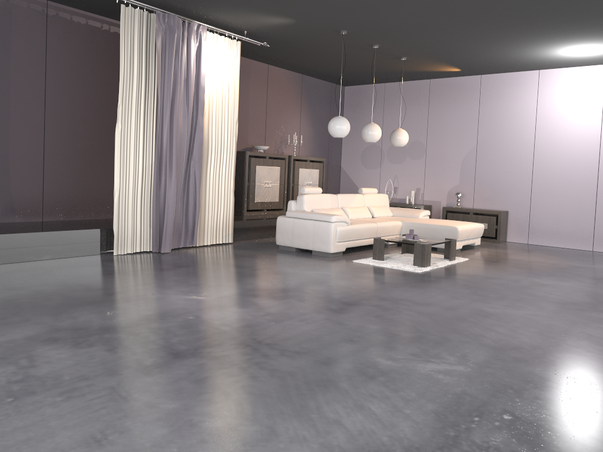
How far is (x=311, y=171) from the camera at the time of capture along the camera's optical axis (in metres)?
10.00

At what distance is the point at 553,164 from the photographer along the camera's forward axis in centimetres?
880

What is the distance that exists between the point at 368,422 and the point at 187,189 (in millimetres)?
4955

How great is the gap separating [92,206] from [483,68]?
22.0ft

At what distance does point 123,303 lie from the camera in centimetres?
390

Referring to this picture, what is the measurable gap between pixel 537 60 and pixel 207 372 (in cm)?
769

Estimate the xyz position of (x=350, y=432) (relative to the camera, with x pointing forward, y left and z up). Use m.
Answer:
(2.08, -0.19, -0.93)

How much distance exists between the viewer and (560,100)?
872 centimetres

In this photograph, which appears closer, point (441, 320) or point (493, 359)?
point (493, 359)

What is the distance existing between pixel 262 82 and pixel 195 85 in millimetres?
2903

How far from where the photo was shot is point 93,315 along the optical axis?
3.54 metres

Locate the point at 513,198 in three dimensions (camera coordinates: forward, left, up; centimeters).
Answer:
(921, -375, 4)

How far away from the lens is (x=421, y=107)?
10.3m

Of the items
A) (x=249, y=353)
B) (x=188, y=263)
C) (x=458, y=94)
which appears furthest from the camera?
(x=458, y=94)

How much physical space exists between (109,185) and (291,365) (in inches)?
204

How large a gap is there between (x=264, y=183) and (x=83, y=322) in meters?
5.75

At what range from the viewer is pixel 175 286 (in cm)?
454

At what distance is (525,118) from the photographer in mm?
9072

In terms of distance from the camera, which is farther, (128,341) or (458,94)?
(458,94)

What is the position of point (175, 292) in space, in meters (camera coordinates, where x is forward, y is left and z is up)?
(4.31, 1.04, -0.76)

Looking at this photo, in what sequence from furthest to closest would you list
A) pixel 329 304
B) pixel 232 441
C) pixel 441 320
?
pixel 329 304 → pixel 441 320 → pixel 232 441

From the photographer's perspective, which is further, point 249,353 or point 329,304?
point 329,304

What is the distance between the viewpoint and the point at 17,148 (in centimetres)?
618
